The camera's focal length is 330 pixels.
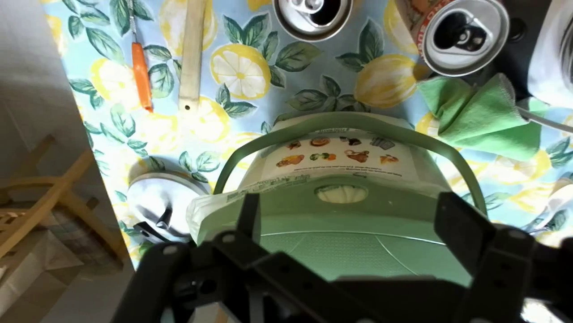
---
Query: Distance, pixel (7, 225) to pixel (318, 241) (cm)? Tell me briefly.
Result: Just about 131.9 centimetres.
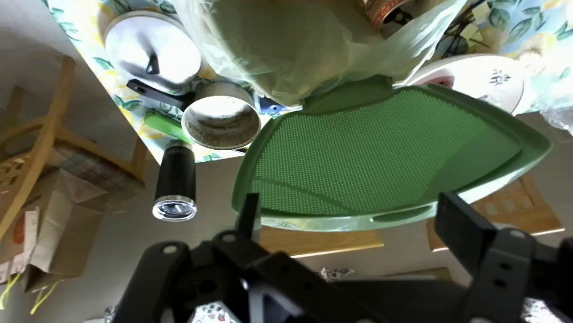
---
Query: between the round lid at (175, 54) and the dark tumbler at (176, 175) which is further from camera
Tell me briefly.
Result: That's the dark tumbler.
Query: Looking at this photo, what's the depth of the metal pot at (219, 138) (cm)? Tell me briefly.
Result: About 77.4 centimetres.
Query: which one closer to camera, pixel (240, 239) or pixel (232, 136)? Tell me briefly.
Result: Pixel (240, 239), by the look of it.
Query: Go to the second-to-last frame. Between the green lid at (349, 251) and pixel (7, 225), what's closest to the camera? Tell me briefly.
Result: The green lid at (349, 251) is closer.
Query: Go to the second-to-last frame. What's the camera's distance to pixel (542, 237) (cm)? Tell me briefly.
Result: Around 54.4 centimetres.
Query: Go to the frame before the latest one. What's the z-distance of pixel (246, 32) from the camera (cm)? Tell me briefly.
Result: Around 38.7 centimetres.
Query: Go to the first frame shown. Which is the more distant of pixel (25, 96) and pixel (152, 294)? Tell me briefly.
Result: Pixel (25, 96) is the farther one.
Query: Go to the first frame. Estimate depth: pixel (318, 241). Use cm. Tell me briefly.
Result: I'd say 27.7 centimetres.
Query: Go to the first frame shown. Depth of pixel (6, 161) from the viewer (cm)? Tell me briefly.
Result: 159.1 centimetres.
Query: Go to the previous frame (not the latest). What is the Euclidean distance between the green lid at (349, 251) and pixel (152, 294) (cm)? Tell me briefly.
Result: roughly 21.2 centimetres
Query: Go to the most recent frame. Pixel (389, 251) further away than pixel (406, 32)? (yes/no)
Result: Yes
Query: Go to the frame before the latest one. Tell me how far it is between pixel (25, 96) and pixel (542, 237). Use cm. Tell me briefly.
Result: They're about 189.9 centimetres apart.
